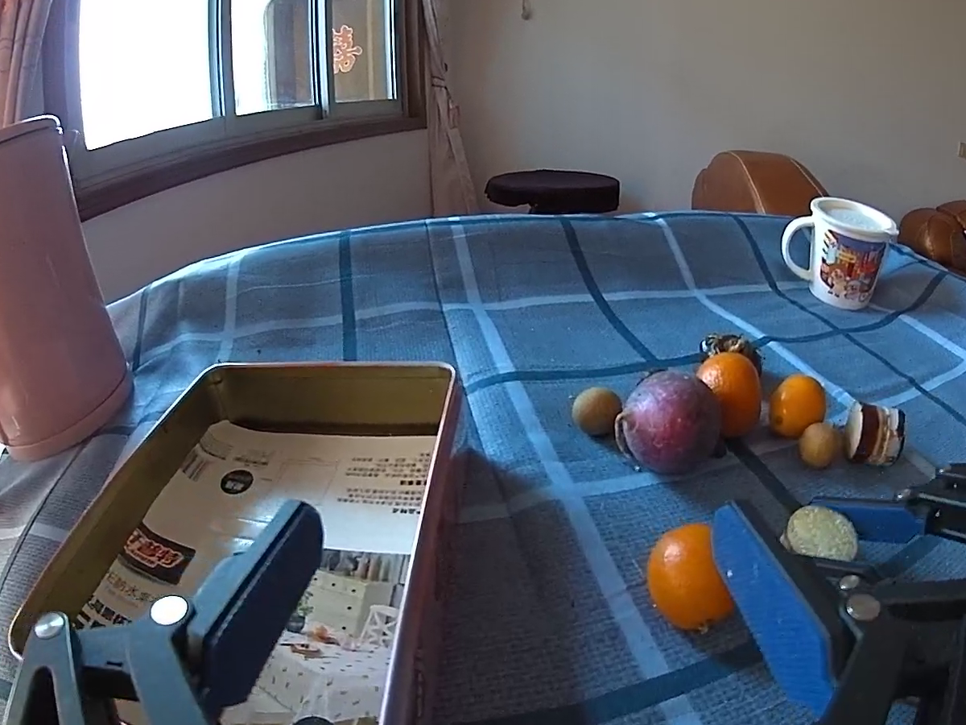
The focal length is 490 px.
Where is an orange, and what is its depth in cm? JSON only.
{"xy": [688, 590], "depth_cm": 15.0}
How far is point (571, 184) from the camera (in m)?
2.050
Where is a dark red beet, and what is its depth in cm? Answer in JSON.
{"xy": [670, 420], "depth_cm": 21.6}
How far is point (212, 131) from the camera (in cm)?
108.9
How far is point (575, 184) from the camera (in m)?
2.046
